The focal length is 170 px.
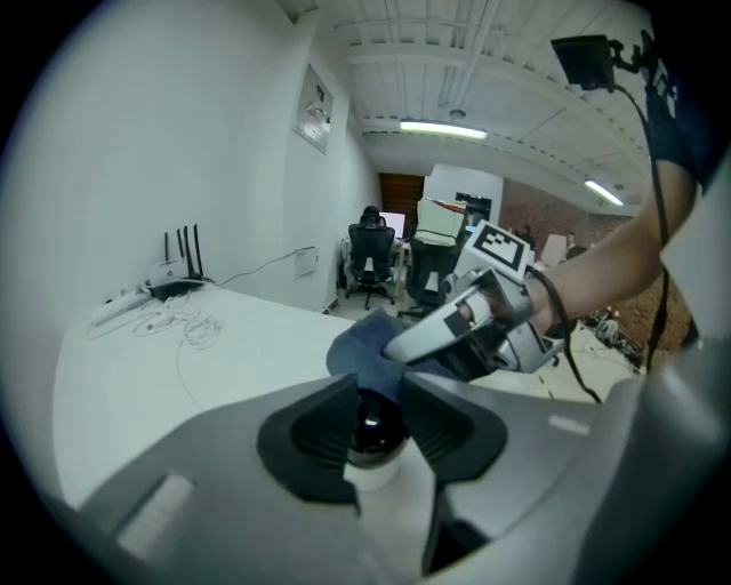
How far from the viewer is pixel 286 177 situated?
0.86 metres

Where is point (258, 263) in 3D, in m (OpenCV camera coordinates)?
(-0.674, -0.160, 0.907)

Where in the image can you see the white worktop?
[171, 376]

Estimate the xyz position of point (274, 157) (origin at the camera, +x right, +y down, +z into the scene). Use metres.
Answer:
(-0.571, -0.780, 0.776)

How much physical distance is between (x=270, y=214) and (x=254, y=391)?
102.7 cm

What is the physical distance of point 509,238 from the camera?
15.6 centimetres

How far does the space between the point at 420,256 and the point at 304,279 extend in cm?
94.3

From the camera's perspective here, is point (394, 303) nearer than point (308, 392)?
No

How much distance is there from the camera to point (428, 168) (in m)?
3.24

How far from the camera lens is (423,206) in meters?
1.13

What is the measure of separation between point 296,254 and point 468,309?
1.20 m

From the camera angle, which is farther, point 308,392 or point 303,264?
point 303,264

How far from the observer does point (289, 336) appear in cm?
33.3

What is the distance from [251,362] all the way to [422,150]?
3.95 m

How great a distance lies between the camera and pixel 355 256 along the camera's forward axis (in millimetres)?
1957

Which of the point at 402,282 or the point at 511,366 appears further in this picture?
the point at 402,282

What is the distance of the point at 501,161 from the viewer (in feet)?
7.82

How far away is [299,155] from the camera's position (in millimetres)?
907
